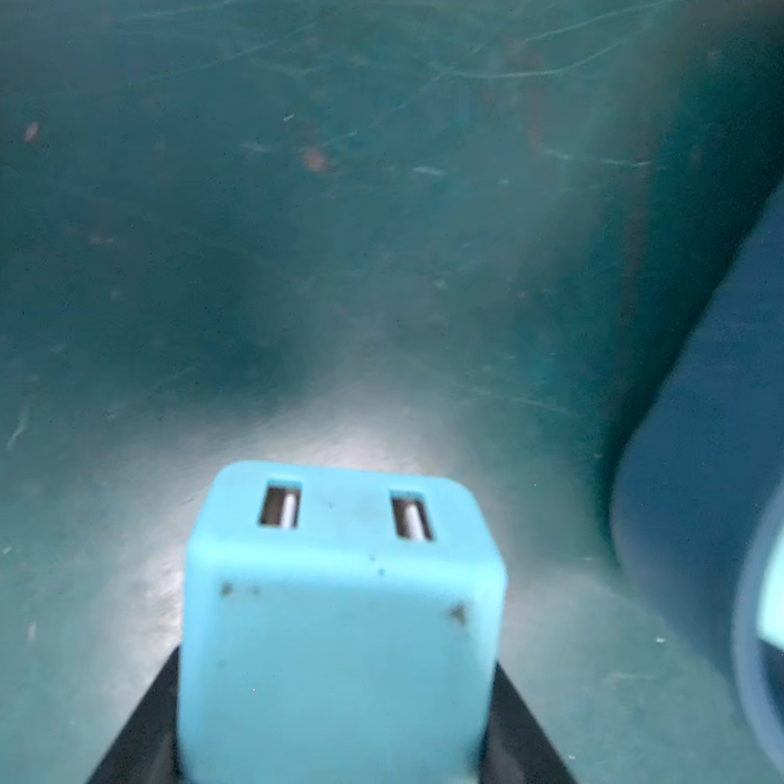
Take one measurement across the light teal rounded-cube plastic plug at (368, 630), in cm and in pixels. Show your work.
True size ≈ 4.3 cm
Opposite edges: (184, 620), (499, 638)
Size in the image = √((499 - 184)² + (638 - 620)²) = 316 px
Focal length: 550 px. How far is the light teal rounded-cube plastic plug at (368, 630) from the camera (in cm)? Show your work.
Depth = focal length · true size / size in the image = 550 · 4.3 / 316 = 7.5 cm
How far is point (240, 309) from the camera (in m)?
0.16
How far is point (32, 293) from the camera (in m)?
0.15
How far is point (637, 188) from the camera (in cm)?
16.8
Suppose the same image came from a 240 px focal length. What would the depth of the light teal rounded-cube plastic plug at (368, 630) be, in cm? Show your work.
Depth = focal length · true size / size in the image = 240 · 4.3 / 316 = 3.3 cm
